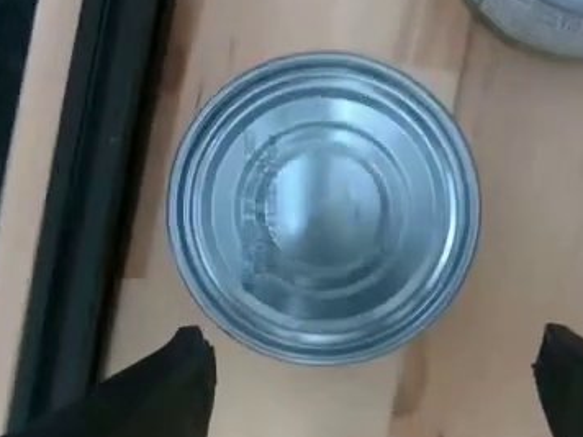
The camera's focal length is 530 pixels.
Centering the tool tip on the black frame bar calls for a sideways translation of 7.8cm to the left.
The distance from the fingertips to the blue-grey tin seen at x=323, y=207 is 4.8cm.
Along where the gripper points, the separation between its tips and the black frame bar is 6.7cm.
